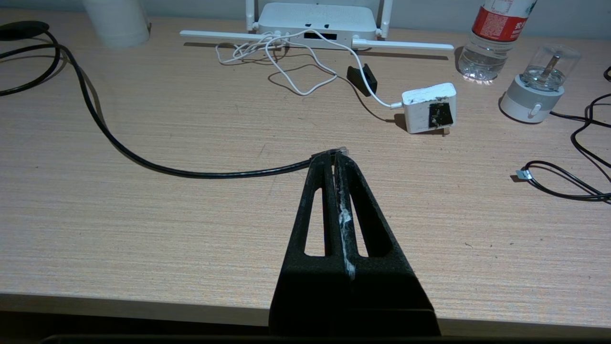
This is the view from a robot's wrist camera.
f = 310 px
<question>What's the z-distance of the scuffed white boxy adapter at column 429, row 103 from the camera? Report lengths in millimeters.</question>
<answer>373 millimeters</answer>
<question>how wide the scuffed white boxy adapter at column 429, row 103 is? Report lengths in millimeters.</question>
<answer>59 millimeters</answer>
